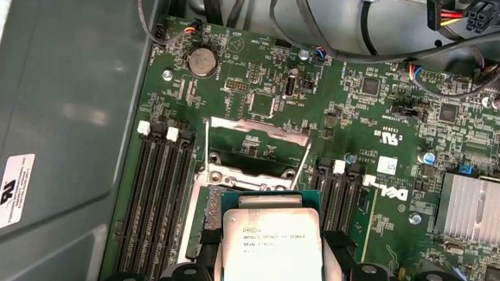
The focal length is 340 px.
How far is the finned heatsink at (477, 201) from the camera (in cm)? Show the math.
True size ≈ 4.1 cm
Endpoints: (470, 239), (482, 180)
Size in the image = √((482 - 470)² + (239 - 180)²) = 60 px
Depth = focal length × true size / size in the image = 340 × 4.1 / 60 = 23.2 cm
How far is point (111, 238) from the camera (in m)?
0.24
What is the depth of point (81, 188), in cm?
19.7
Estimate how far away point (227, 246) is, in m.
0.15
